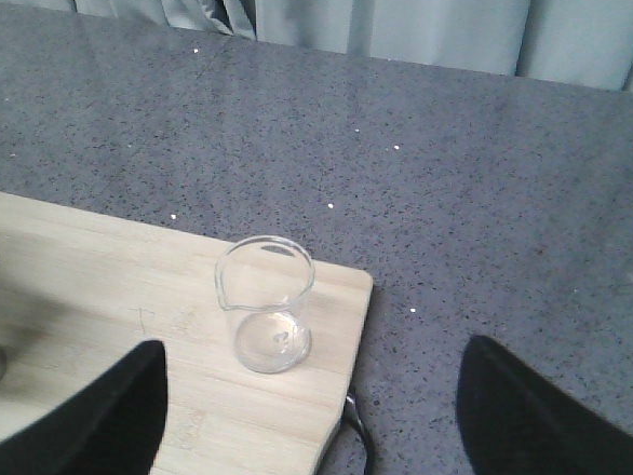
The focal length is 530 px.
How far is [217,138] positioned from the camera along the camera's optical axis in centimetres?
47.3

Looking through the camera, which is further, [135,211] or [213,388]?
[135,211]

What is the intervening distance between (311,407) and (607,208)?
29.8 cm

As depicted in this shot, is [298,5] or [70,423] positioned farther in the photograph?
[298,5]

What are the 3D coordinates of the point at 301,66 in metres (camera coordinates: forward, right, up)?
(0.576, -0.016, 0.187)

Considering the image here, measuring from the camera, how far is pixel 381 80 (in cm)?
55.9

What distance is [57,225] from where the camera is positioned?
0.36m

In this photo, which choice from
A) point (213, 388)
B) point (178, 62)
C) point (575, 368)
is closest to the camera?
point (213, 388)

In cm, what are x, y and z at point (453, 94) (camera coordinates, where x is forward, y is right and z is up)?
(54.3, 14.1, 14.7)

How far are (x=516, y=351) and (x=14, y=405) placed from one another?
27.9 cm

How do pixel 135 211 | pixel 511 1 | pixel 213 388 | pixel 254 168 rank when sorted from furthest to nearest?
1. pixel 511 1
2. pixel 254 168
3. pixel 135 211
4. pixel 213 388

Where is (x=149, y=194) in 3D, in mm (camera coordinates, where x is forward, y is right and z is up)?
(416, -130, 33)

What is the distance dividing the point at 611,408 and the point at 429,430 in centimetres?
10.6

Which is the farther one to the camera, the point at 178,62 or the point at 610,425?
the point at 178,62

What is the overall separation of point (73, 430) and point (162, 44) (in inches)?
23.25

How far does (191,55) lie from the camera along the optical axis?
584 millimetres

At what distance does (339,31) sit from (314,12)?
0.114ft

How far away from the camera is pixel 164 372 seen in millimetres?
111

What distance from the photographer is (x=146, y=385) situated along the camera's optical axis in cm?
10.0

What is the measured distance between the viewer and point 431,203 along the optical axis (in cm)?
41.9

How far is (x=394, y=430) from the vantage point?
0.936 ft

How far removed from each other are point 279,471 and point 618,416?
0.19m

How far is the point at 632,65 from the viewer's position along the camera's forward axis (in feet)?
1.79
